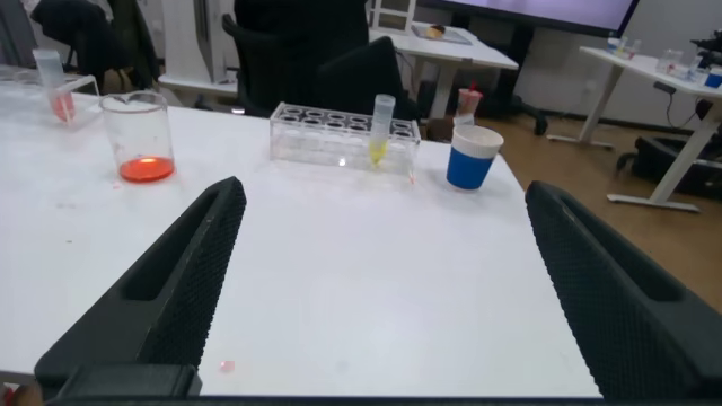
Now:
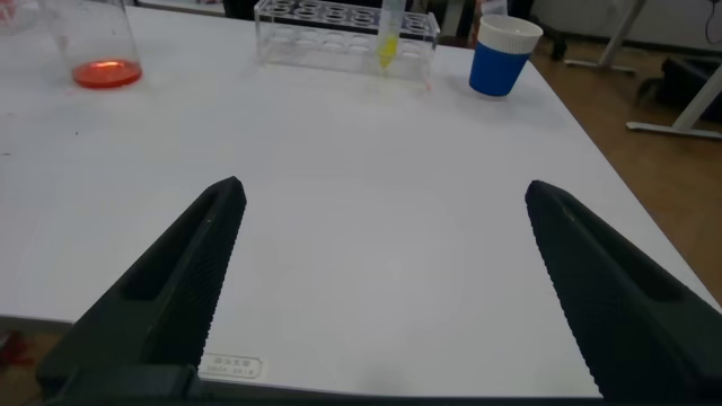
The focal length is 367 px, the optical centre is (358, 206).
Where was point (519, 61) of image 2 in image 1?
[486, 163]
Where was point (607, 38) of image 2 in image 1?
[584, 116]
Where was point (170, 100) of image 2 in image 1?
[197, 193]
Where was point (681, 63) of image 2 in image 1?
[652, 142]
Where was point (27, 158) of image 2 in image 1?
[84, 245]
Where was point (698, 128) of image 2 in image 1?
[673, 200]
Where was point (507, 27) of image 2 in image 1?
[474, 137]
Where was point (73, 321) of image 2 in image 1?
hidden
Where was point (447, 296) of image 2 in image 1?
[419, 367]
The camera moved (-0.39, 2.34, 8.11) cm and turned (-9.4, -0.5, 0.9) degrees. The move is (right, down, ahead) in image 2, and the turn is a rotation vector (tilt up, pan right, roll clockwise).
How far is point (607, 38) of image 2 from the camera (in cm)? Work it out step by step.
Same point in image 1: (584, 116)
Lens distortion: small
With the camera's turn undone = (584, 116) rotated by (9.4, 0.5, -0.9) degrees = (600, 44)
Parallax in x = 600 - 607 = -7 px, too small to triangulate
Estimated depth: about 316.2 cm
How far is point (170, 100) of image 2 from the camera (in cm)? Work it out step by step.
Same point in image 1: (197, 193)
Lens distortion: small
With the camera's turn undone = (197, 193) rotated by (9.4, 0.5, -0.9) degrees = (197, 135)
Parallax in y = 135 - 100 = 35 px
Pixels from centre = 135 - 206 = -71 px
Depth = (focal length * move down - pixels from centre * move ahead) / parallax = (367 * 2.34 - (-71) * 8.11) / 35 = (858.78 - (-575.81)) / 35 = 1434.59 / 35 = 41.0 cm
